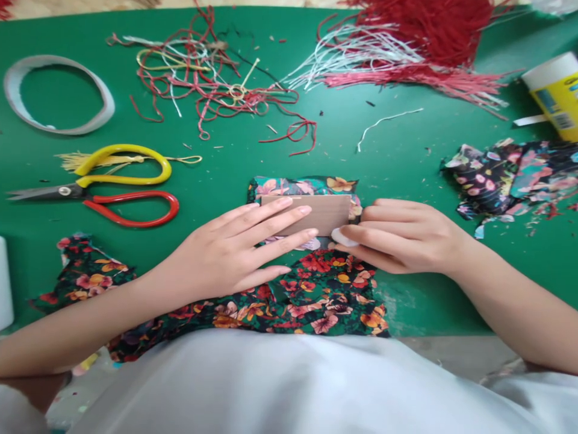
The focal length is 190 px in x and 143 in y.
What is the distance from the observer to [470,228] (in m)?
0.226

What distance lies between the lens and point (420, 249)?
150 millimetres

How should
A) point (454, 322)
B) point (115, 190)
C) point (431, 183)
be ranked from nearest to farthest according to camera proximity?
point (115, 190)
point (431, 183)
point (454, 322)

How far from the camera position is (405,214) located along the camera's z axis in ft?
0.553

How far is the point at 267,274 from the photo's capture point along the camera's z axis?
0.623 feet

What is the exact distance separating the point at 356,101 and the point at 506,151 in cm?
15.5

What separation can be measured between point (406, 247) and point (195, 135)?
0.702ft

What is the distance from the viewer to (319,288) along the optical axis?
20.9 centimetres

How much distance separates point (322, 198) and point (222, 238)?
108mm

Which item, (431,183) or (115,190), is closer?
(115,190)

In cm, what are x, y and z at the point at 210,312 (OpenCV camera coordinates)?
(-9.0, 14.6, 21.0)

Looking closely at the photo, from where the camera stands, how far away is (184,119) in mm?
163

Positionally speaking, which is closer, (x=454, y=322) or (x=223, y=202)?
(x=223, y=202)

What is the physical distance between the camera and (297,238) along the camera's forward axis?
18.5cm

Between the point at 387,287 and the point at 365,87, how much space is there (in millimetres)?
263

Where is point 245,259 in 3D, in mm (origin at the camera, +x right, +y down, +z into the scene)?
(-38, 48, 162)

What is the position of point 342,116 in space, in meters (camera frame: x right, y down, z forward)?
(0.047, -0.119, 0.180)

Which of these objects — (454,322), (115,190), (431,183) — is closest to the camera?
(115,190)

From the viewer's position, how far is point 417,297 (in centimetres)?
23.9

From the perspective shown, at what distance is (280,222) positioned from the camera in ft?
0.559

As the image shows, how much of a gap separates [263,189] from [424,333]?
300mm

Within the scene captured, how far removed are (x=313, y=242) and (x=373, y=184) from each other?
3.80 inches

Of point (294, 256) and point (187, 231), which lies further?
point (294, 256)
